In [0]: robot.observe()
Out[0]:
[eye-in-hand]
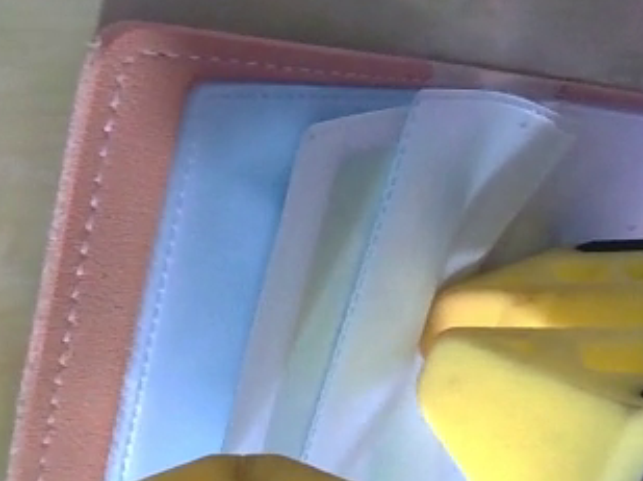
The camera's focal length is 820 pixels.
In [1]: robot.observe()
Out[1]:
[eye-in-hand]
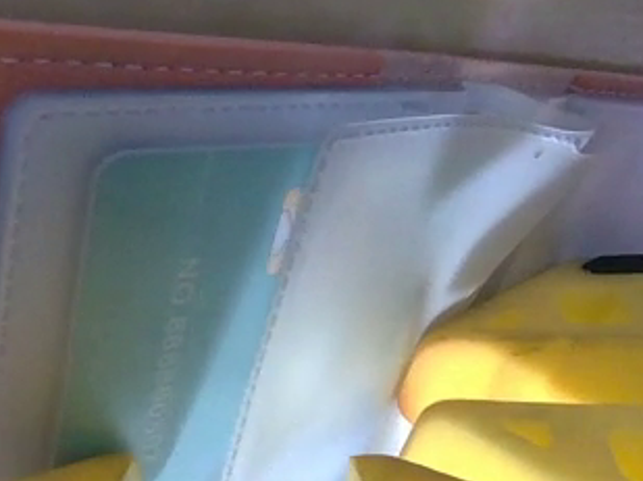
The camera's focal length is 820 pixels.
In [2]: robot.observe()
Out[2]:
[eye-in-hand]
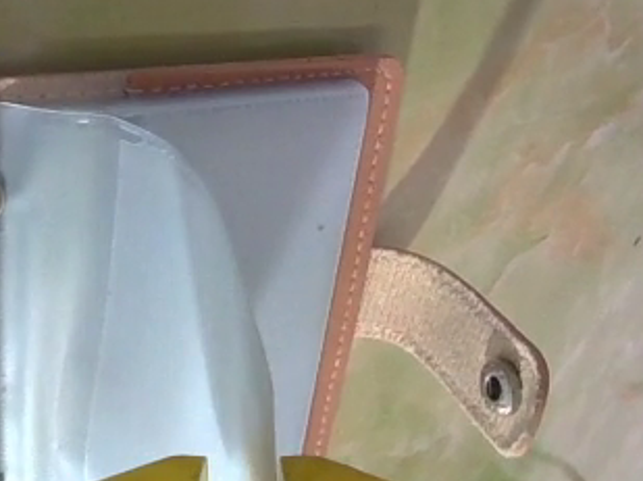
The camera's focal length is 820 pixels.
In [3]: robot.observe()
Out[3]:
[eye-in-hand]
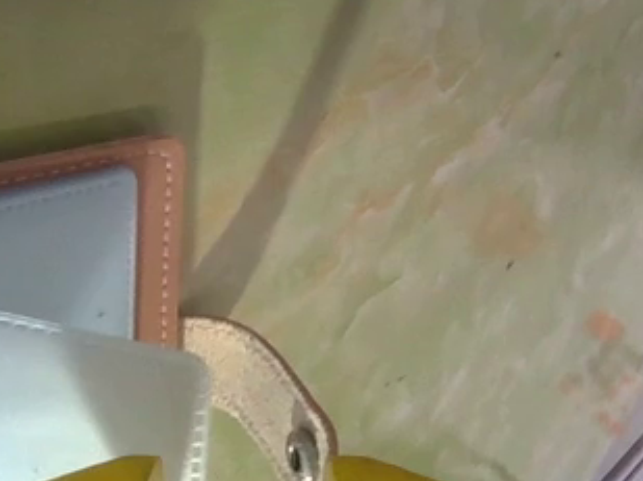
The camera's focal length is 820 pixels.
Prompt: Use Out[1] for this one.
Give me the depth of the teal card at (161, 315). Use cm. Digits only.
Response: 8.9

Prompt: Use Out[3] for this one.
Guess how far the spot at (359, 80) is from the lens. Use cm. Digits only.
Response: 18.8

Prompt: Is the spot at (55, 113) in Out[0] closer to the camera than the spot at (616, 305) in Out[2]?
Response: yep

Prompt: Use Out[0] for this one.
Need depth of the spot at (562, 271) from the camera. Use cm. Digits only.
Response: 16.6

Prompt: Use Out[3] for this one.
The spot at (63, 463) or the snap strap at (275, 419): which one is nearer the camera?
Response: spot at (63, 463)

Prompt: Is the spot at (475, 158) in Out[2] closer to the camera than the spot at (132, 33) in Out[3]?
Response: nope

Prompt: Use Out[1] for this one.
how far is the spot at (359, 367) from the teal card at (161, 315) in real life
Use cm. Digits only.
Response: 4.1

